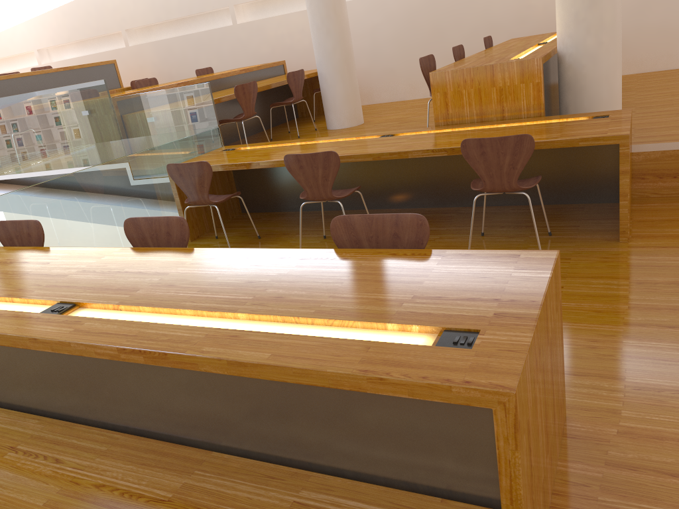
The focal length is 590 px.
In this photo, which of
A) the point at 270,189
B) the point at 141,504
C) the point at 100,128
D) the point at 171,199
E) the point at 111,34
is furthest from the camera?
the point at 111,34

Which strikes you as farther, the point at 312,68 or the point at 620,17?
the point at 312,68

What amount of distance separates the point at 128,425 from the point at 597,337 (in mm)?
1820

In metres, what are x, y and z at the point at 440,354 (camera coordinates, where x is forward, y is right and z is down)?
(1.34, 0.23, 0.23)

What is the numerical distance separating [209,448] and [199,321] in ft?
1.22

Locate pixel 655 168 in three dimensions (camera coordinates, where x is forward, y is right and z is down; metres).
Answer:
(3.75, 2.02, -0.55)

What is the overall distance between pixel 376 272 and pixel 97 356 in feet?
2.86

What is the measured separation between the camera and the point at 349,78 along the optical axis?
640 centimetres

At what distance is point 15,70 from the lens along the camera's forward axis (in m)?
11.1

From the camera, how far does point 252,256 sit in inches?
87.2

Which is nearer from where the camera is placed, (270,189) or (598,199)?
(598,199)

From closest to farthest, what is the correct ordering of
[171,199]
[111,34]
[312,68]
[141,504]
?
[141,504] → [171,199] → [312,68] → [111,34]

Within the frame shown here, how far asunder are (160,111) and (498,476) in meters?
4.76

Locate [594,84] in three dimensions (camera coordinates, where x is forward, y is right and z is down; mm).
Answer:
(4122, 1787, -1192)

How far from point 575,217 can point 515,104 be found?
0.87 meters

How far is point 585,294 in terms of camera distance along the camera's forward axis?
2776 mm

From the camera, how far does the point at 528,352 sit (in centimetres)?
130

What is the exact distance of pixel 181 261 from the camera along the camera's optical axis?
2297 mm

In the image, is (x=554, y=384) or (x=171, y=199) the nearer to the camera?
(x=554, y=384)

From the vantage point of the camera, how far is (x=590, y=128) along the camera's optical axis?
3325mm

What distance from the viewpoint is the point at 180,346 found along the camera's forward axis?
5.24 feet

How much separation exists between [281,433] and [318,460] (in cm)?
12

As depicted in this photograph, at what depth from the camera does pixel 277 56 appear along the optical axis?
8642mm
